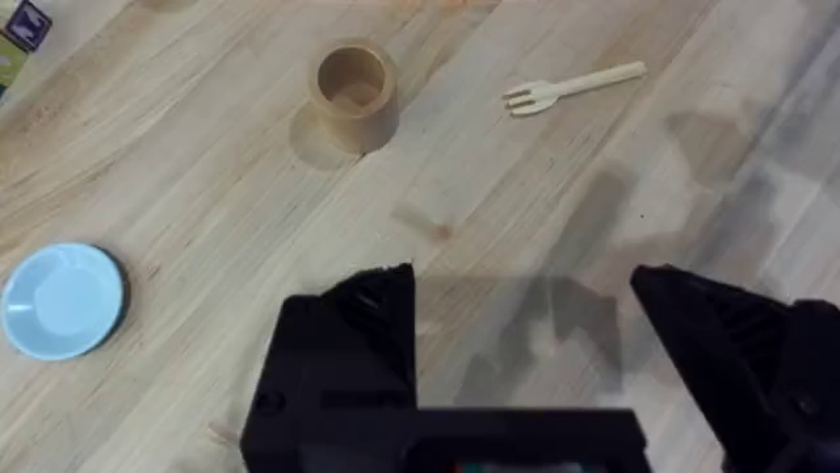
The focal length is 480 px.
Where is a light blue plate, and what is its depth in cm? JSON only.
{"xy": [61, 300], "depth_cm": 32.9}
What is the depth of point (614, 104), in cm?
37.2
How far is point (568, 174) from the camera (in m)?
0.36
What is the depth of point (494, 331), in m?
0.33
